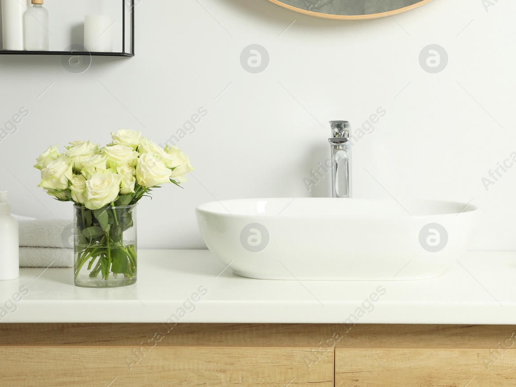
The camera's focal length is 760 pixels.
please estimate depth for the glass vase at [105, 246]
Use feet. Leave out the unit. 4
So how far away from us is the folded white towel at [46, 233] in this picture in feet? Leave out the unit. 5
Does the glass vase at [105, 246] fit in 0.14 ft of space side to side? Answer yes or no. no
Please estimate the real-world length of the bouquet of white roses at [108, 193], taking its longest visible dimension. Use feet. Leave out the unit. 1
